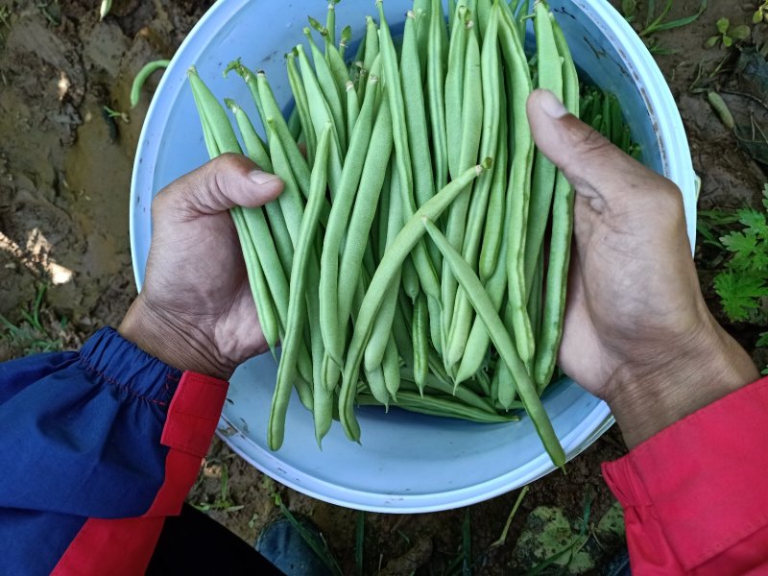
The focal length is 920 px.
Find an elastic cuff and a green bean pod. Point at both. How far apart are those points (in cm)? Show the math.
Elastic cuff: pixel (129, 367), depth ≈ 42.5 cm
Green bean pod: pixel (557, 240), depth ≈ 38.5 cm
Gap in the image plane ≈ 19.8 cm
Depth gap = 42.5 − 38.5 = 4.0 cm
Distance = √(gap in the image plane² + depth gap²) = √(19.8² + 4.0²) = 20.2 cm
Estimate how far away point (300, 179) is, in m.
0.408
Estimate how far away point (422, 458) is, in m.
0.486
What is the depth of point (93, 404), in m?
0.407
